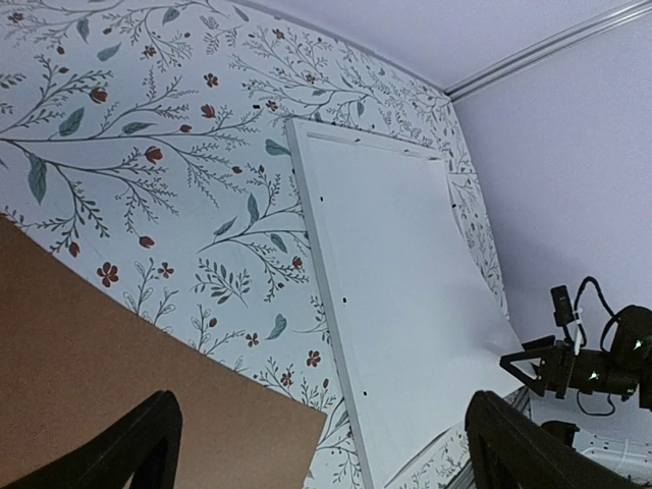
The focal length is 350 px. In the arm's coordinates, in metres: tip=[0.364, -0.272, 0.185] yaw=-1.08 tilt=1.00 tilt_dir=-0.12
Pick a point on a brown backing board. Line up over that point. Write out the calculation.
Brown backing board: at (79, 359)
Spot straight below the gripper: (159, 369)
Gap right in the image ≈ -0.059 m
Gap up in the image ≈ 0.002 m
Image right, in the arm's axes = (cos(yaw), sin(yaw)) = (cos(-1.08), sin(-1.08)) = (0.471, -0.882)
Image up, in the arm's axes = (-sin(yaw), cos(yaw)) = (0.882, 0.471)
Move = gap right · image right + gap up · image up = -0.059 · (0.471, -0.882) + 0.002 · (0.882, 0.471) = (-0.026, 0.053) m
Target = tip + move = (0.364, -0.272) + (-0.026, 0.053) = (0.338, -0.219) m
Length of the move = √((-0.026)² + 0.053²) = 0.059 m
Lined up before the move (within 0.02 m)? 0.059 ≥ 0.02, so no
